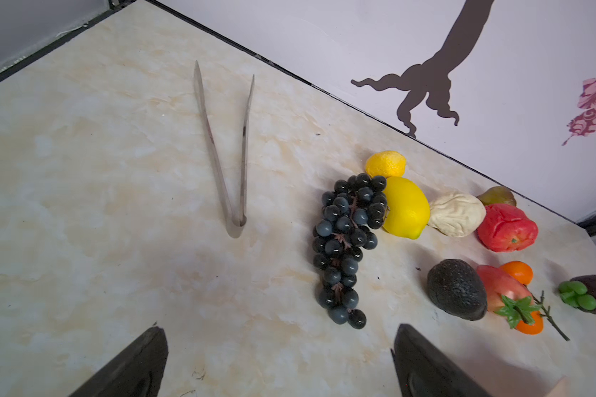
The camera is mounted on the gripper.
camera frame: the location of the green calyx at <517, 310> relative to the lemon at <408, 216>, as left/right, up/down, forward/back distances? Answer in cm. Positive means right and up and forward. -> 14.2, -11.2, 0.5
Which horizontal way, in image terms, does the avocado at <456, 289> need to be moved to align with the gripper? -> left
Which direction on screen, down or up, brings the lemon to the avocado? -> down
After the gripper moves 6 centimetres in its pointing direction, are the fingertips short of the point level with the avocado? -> Yes.
